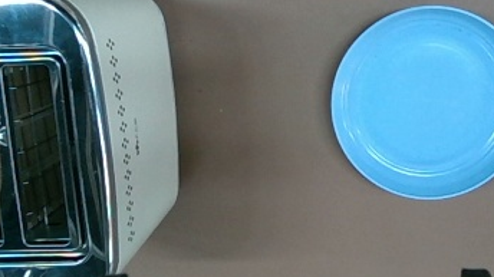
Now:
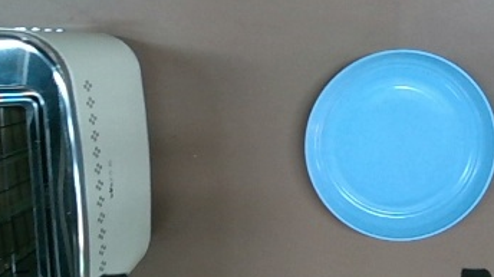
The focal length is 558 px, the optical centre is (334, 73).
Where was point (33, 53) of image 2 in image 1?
[54, 12]
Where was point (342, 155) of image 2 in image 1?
[369, 113]
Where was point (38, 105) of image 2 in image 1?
[61, 64]
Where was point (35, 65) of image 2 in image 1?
[56, 24]
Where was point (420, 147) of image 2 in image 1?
[449, 105]
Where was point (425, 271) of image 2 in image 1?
[451, 229]
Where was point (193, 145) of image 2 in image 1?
[219, 100]
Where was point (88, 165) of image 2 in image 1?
[113, 124]
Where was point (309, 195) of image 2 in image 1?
[335, 152]
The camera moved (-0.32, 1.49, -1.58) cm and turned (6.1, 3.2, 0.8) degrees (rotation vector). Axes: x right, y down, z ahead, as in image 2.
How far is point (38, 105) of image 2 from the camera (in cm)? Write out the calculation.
Same point in image 1: (61, 64)
Lens distortion: small
Without the rotation = (61, 64) rotated by (-6.1, -3.2, -0.8) degrees = (20, 128)
Disparity in y = 128 - 105 = 23 px
Pixels from centre = 128 - 73 = 55 px
Depth = (focal length * move down - pixels from centre * move ahead) / disparity = (558 * 1.49 - 55 * (-1.58)) / 23 = (831.42 - (-86.9)) / 23 = 918.32 / 23 = 39.9 cm
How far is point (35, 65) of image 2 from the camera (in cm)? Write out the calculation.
Same point in image 1: (56, 24)
Lens distortion: small
Without the rotation = (56, 24) rotated by (-6.1, -3.2, -0.8) degrees = (17, 87)
Disparity in y = 87 - 65 = 22 px
Pixels from centre = 87 - 73 = 14 px
Depth = (focal length * move down - pixels from centre * move ahead) / disparity = (558 * 1.49 - 14 * (-1.58)) / 22 = (831.42 - (-22.12)) / 22 = 853.54 / 22 = 38.8 cm
